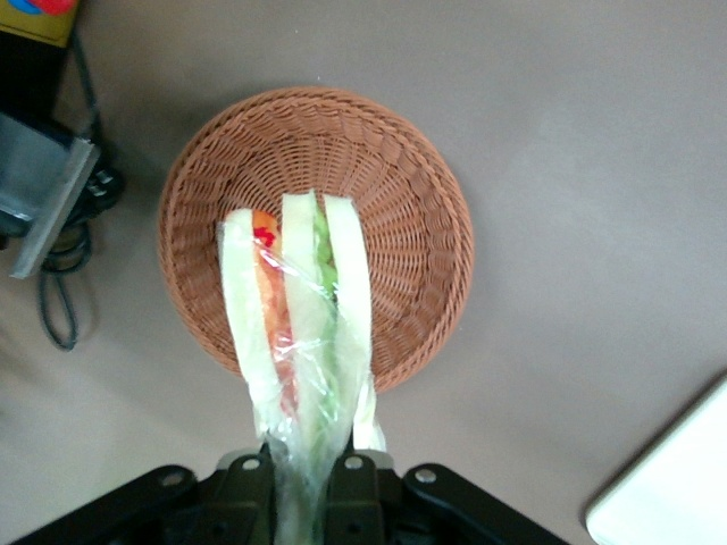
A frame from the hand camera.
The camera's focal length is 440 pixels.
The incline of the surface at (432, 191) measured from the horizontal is 64 degrees.
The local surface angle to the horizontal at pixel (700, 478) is 1 degree.
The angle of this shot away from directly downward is 18 degrees.
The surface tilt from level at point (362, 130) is 57 degrees.
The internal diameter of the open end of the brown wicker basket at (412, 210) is 26.4 centimeters.
